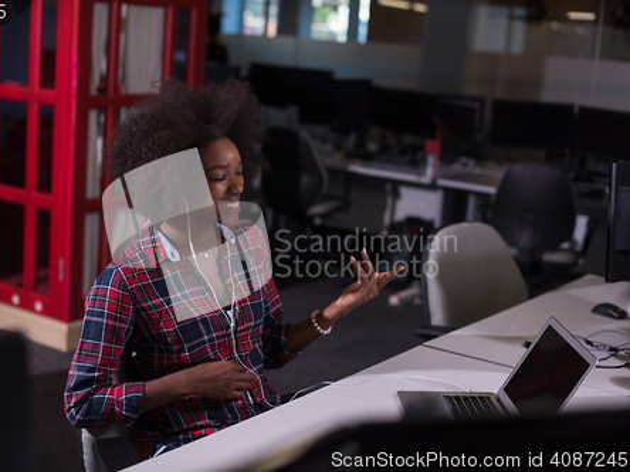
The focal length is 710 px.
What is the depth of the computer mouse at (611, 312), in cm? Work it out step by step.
Edge pixels: (593, 307), (627, 316)
True size ~ 10.9 cm
Apparent size = sqrt((627 - 593)**2 + (316 - 307)**2) = 35 px
Depth = focal length * true size / apparent size = 710 * 10.9 / 35 = 221.1 cm
